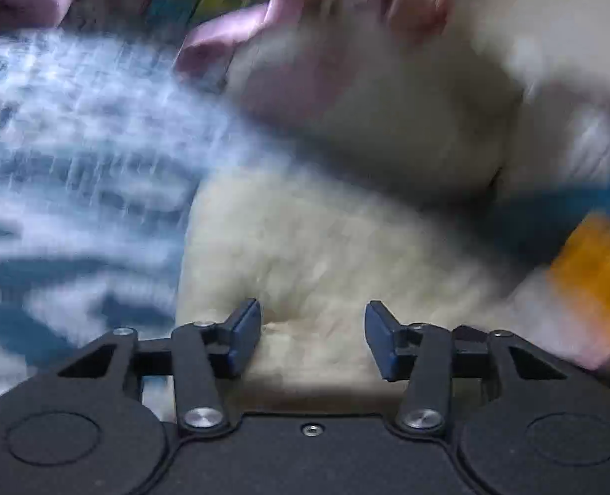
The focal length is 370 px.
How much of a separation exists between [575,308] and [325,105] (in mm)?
472

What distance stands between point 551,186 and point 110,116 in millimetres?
784

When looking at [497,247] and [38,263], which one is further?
[497,247]

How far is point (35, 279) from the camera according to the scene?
0.495 ft

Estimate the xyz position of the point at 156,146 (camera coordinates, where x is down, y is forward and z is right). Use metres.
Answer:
(-0.104, 0.356, -0.158)

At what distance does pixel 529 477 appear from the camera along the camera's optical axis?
41mm

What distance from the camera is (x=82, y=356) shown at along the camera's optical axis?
0.254 feet

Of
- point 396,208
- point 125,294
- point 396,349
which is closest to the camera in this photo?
point 396,349

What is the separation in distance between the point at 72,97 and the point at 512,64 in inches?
30.79

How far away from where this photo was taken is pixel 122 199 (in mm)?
248

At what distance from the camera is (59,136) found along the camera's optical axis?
0.909 ft

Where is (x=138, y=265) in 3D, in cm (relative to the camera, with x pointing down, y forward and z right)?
(1.2, 20.1, -9.8)

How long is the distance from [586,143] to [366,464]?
0.861m

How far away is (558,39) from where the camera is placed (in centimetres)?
93.6

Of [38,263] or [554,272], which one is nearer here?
[38,263]

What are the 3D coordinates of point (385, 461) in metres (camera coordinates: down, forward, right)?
(0.035, 0.052, 0.013)

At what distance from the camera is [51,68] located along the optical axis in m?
0.422

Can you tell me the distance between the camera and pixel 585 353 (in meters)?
0.241

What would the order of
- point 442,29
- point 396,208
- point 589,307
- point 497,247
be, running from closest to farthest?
point 589,307 < point 442,29 < point 396,208 < point 497,247

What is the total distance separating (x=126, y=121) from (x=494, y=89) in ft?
1.994

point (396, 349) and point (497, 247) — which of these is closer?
point (396, 349)

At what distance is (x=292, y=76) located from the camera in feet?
1.901

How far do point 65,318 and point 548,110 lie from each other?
0.871 meters
